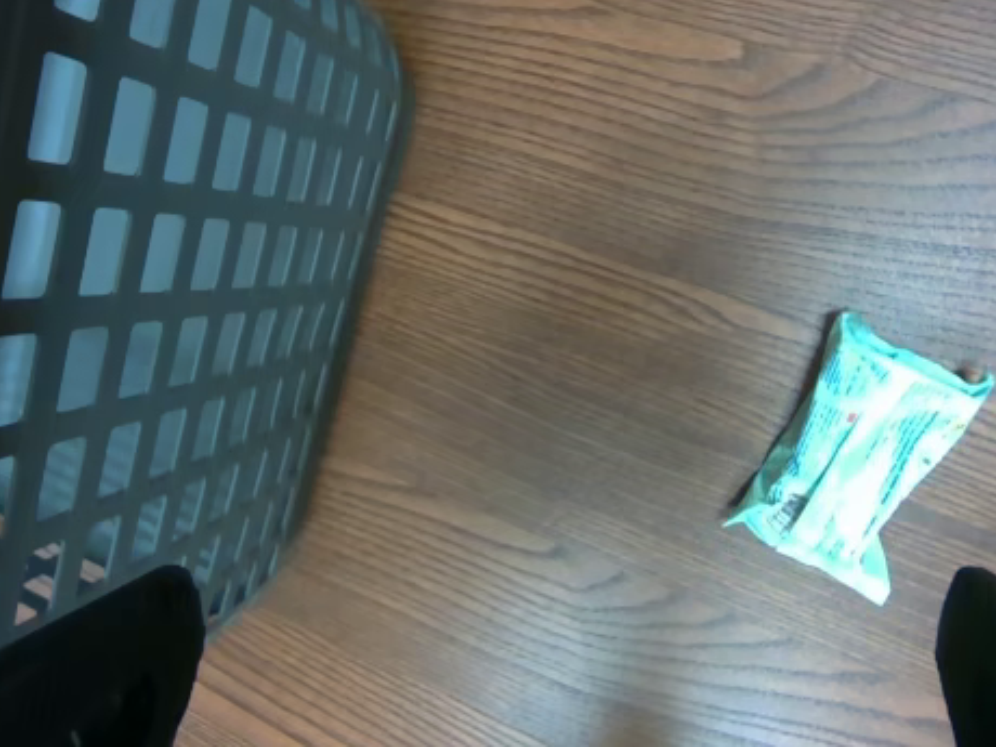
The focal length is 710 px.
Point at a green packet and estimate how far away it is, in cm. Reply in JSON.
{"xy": [888, 410], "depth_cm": 34.0}
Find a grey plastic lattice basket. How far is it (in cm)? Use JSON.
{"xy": [105, 347], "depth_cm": 21.3}
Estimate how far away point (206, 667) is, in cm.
47.6
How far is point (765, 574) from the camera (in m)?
0.376
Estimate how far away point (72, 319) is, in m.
0.194
